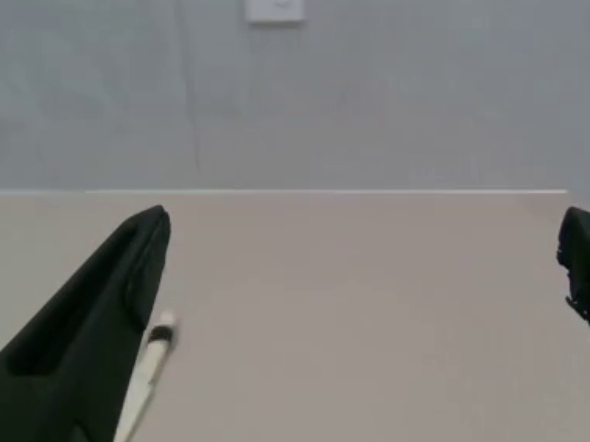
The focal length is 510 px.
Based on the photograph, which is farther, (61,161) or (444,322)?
(61,161)

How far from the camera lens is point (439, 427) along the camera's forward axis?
39.8 centimetres

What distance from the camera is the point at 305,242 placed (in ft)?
2.244

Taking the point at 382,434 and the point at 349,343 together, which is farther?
the point at 349,343

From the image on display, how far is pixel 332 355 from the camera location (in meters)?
0.482

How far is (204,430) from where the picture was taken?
0.411 meters

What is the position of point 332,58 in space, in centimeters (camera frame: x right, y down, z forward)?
(5.8, -25.0, 78.8)

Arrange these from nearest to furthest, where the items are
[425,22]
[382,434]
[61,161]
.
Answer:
[382,434]
[425,22]
[61,161]

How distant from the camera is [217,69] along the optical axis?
0.817 m

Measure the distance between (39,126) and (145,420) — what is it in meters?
0.651

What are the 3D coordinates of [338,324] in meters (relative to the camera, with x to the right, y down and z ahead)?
(0.045, 0.108, 0.523)

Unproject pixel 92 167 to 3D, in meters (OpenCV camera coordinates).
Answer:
(-0.353, -0.092, 0.918)

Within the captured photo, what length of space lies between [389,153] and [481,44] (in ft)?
0.712

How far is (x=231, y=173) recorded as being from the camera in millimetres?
893

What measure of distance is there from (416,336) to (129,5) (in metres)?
0.643

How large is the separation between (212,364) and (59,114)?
60.0 cm

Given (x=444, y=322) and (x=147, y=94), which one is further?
(x=147, y=94)

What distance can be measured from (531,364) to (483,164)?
1.485 feet

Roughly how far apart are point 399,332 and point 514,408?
13.1 cm

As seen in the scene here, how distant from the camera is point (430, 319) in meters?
0.521

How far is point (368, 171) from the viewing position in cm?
86.3

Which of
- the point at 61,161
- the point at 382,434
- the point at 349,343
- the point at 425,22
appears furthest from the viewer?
the point at 61,161

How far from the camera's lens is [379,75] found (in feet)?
2.594
